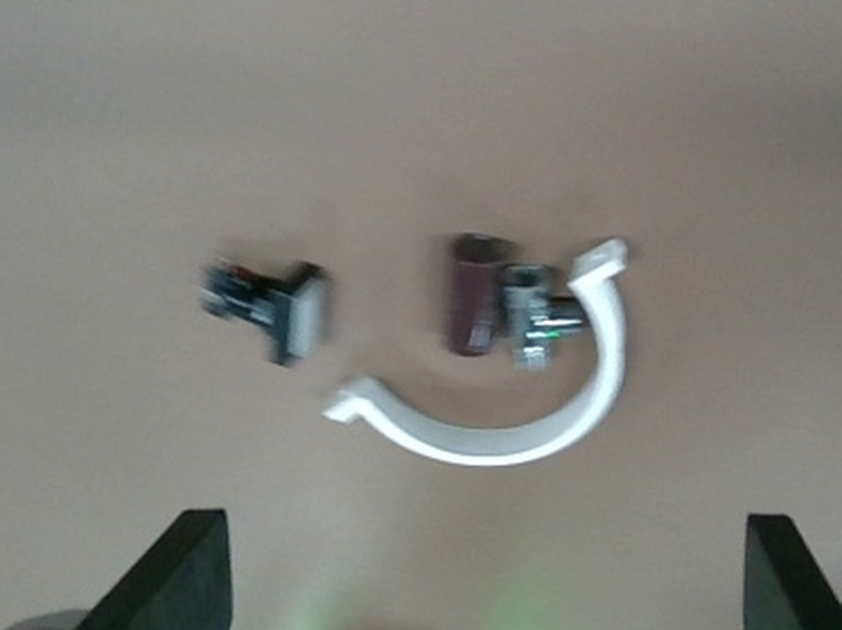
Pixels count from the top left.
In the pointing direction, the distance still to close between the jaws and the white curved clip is 338 mm.
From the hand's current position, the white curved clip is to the left.
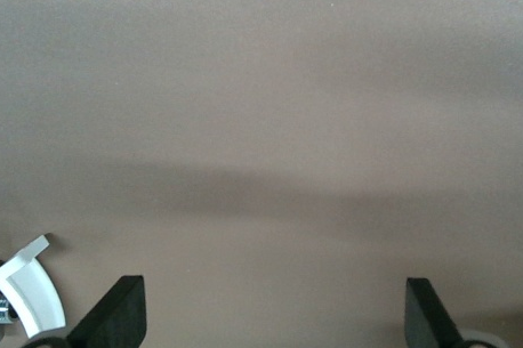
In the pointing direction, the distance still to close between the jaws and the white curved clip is 89 mm.
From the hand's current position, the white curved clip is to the left.
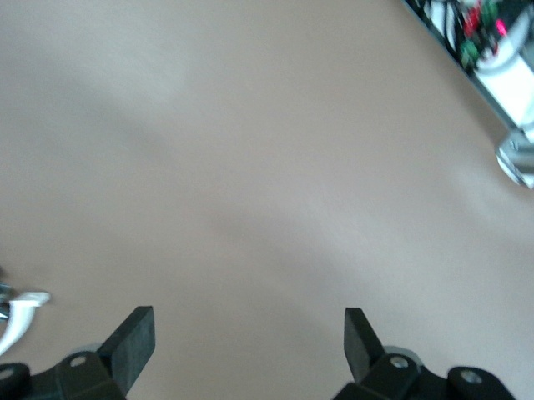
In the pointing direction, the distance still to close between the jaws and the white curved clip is 212 mm.
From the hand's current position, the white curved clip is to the left.
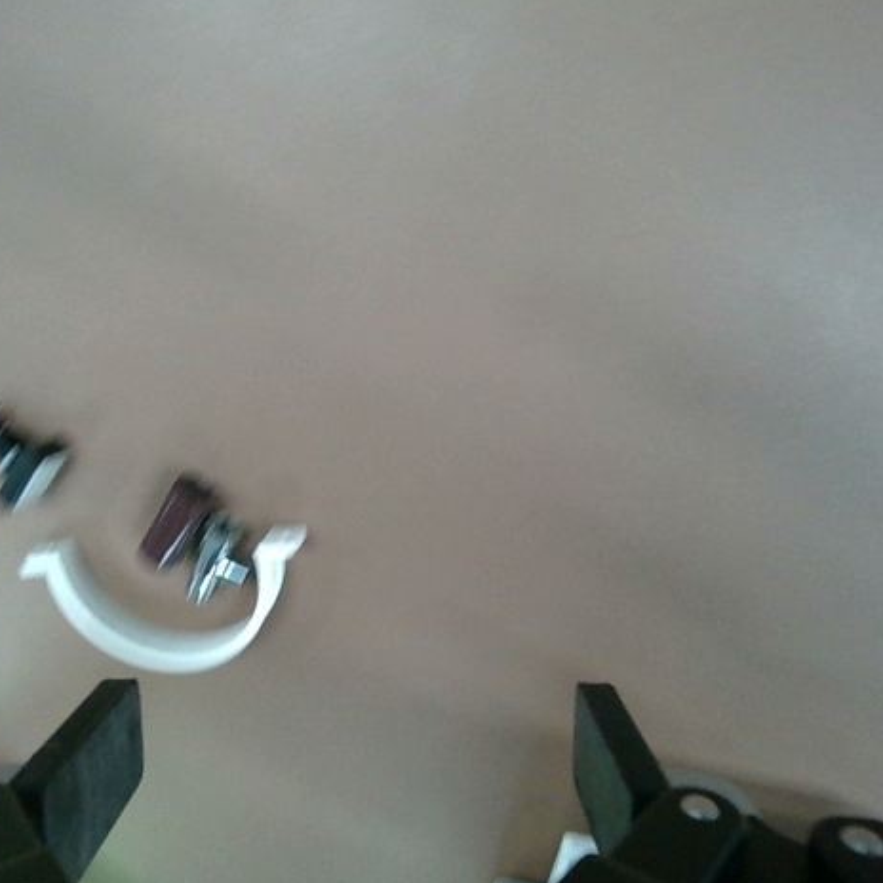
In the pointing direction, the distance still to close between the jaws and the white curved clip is 349 mm.
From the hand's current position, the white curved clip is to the left.
